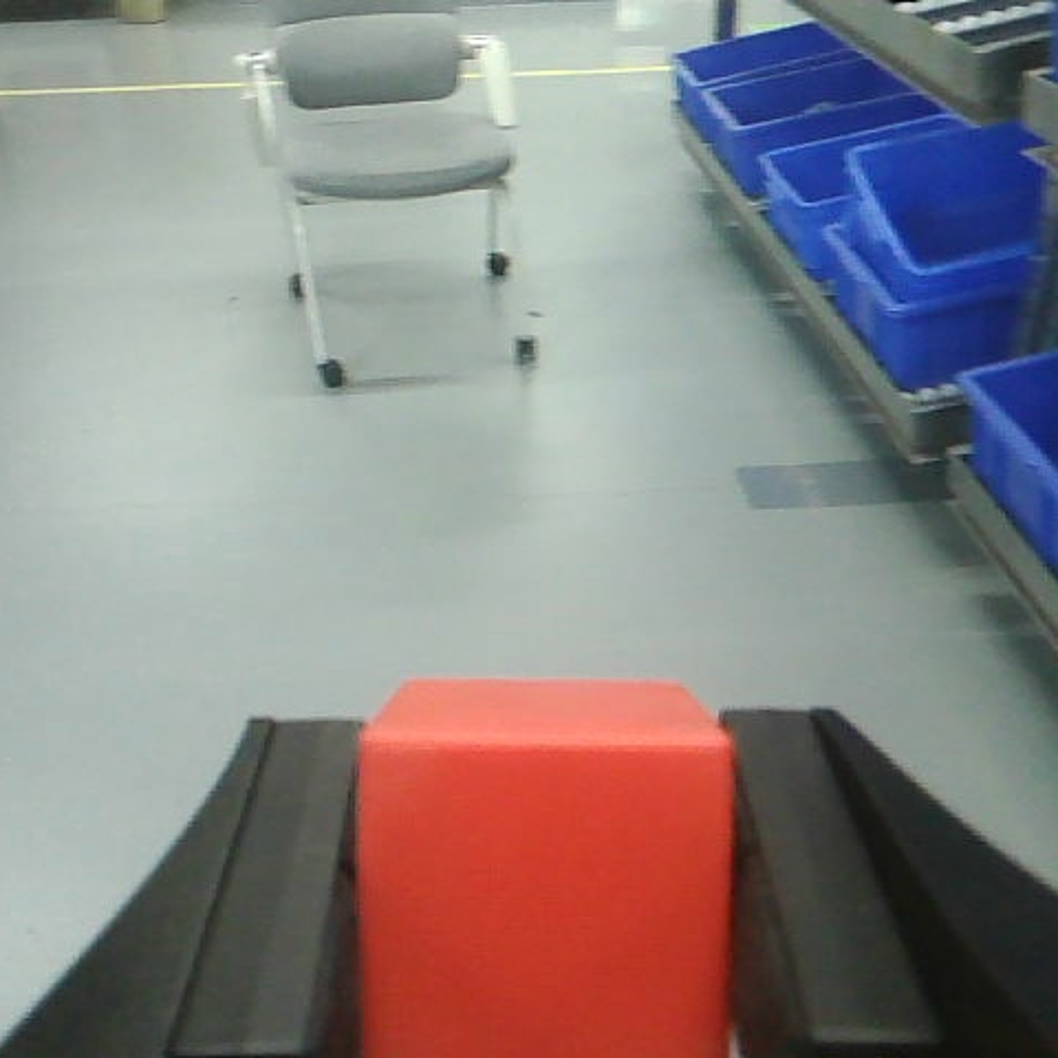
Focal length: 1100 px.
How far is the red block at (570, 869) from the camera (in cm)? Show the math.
Real span ≈ 3.3 cm
Opposite edges: (358, 869), (730, 869)
Span in the image = 730 - 358 = 372 px
Depth = focal length × real span / span in the image = 1100 × 3.3 / 372 = 9.8 cm
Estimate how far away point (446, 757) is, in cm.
9.5
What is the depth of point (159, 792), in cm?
140.0
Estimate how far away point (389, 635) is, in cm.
162.6
